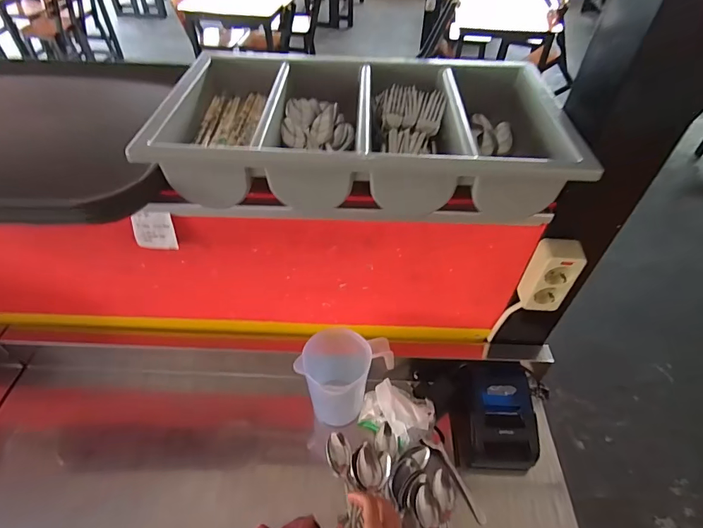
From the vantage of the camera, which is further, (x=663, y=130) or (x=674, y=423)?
(x=674, y=423)

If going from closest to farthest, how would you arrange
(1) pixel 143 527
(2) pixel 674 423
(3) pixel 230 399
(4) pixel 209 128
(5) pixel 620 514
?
(4) pixel 209 128 → (1) pixel 143 527 → (3) pixel 230 399 → (5) pixel 620 514 → (2) pixel 674 423

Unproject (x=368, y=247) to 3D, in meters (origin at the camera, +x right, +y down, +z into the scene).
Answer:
(0.025, -0.025, 0.607)

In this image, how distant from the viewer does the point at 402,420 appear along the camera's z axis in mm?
670

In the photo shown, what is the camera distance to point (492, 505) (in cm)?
70.2

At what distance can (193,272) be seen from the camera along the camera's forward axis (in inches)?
26.29

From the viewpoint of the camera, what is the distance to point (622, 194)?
1.733ft

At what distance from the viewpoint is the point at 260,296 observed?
716 millimetres

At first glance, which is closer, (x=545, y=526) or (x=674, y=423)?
(x=545, y=526)

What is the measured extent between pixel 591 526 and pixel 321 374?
4.443 ft

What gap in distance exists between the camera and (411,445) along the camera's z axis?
0.70m

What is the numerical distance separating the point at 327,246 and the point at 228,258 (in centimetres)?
16.4

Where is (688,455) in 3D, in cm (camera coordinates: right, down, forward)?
(132.8, 75.5, 160.1)

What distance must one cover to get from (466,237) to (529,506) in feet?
1.58

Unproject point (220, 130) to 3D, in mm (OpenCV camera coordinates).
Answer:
(-177, -179, 548)

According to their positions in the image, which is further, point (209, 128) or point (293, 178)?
point (209, 128)

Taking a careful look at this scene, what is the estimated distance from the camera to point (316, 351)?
66.8cm

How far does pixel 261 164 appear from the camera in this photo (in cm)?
45.5

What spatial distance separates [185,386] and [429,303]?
0.52 meters

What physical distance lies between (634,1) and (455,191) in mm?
243

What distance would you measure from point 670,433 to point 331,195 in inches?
75.59

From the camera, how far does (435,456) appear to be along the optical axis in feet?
2.31

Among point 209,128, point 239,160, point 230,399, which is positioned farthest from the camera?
point 230,399
